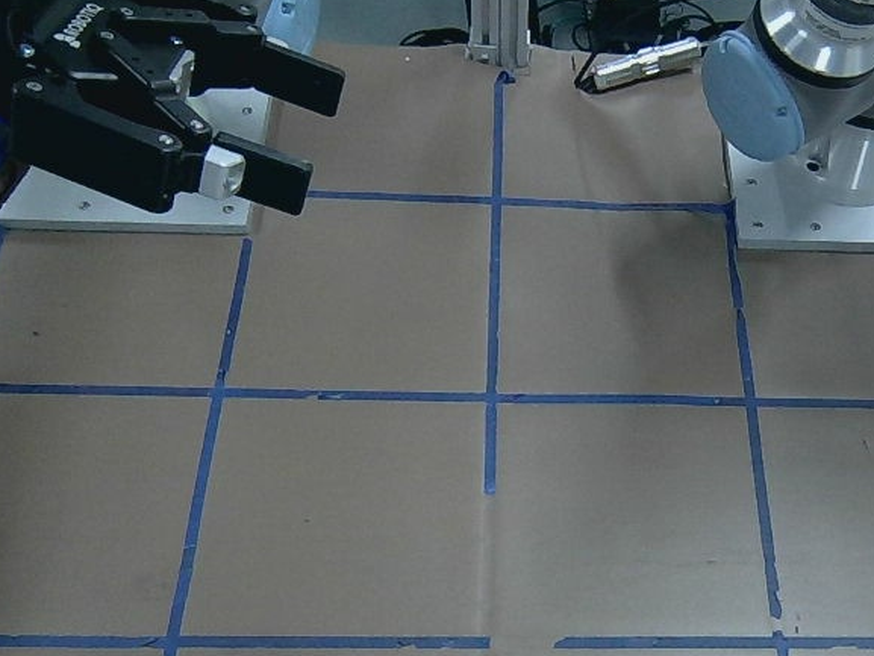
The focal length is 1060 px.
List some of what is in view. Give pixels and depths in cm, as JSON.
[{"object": "silver metal connector", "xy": [652, 59], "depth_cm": 117.2}, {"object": "aluminium frame post", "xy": [500, 34], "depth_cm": 116.0}]
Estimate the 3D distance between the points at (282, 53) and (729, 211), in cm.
68.8
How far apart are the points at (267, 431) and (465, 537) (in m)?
0.208
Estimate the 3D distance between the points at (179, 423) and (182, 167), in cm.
58.7
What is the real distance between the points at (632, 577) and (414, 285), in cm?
37.0
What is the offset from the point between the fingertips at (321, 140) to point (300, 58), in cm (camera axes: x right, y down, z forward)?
-1.4, -4.3, 2.0
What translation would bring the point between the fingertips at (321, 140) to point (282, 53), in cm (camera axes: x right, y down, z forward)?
-2.2, -4.5, 1.7
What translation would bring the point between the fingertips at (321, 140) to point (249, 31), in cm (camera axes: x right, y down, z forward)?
-3.6, -5.4, 1.5
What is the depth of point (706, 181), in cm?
111.5
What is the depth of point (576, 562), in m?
0.892
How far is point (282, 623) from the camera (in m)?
0.852
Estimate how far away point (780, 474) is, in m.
0.941
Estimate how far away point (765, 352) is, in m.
1.007
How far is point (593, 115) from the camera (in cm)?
115.0
